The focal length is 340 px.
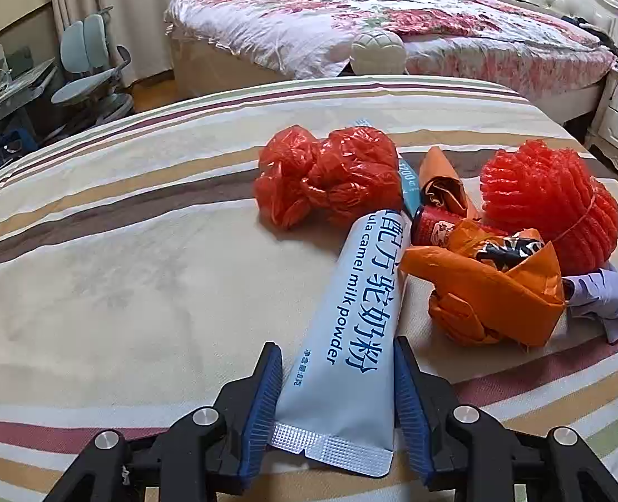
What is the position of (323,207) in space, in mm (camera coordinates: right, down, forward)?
(6, -20, 153)

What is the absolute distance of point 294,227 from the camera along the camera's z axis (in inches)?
6.81

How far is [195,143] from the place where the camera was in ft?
0.809

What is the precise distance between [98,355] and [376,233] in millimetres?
133

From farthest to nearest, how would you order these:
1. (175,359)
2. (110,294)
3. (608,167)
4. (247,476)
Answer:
(608,167)
(110,294)
(175,359)
(247,476)

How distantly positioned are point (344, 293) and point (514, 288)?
0.059 m

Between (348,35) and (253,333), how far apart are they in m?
0.545

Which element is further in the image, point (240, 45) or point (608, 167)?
point (608, 167)

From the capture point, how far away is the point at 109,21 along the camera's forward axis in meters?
1.673

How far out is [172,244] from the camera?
17.2 centimetres

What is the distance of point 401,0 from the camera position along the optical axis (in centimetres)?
80.2

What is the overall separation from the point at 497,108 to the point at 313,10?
0.567m

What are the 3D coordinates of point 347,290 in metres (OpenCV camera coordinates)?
(0.013, 0.014, 0.117)

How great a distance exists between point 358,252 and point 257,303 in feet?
0.162

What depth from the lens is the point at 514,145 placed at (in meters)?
0.226

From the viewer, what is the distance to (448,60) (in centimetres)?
57.2

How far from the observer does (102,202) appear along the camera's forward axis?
208 millimetres

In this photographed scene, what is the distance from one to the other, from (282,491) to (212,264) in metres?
0.106

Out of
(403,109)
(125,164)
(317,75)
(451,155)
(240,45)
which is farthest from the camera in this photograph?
(240,45)

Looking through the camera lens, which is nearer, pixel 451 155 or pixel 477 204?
pixel 477 204

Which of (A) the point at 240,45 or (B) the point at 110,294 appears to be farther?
(A) the point at 240,45

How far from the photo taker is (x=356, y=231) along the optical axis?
0.134 metres

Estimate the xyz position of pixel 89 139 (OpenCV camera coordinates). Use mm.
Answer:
(-232, -118, 291)
